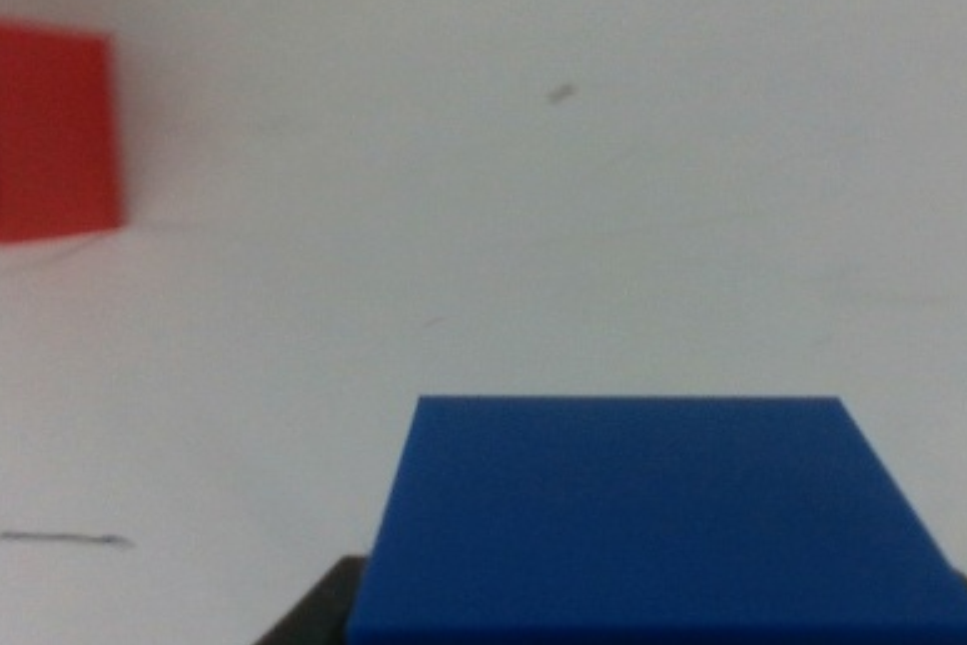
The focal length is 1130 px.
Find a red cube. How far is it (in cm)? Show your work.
Pixel: (46, 111)
Edges: (45, 28), (54, 235)
Apparent span = √((54 - 45)² + (235 - 28)²) = 207 px
True span ≈ 4.6 cm
Depth = focal length · true span / apparent span = 1130 · 4.6 / 207 = 25.1 cm
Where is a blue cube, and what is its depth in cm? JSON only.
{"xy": [668, 616], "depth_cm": 9.3}
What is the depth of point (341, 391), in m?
0.302
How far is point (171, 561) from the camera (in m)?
0.316
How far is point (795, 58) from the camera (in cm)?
28.0
